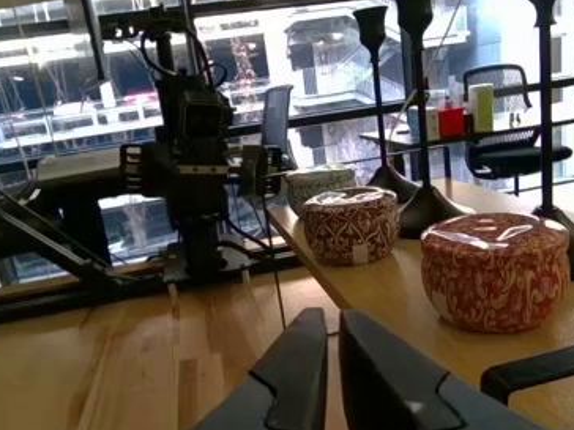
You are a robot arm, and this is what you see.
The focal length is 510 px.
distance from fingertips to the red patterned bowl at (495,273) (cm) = 12
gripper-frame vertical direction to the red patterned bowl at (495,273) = down
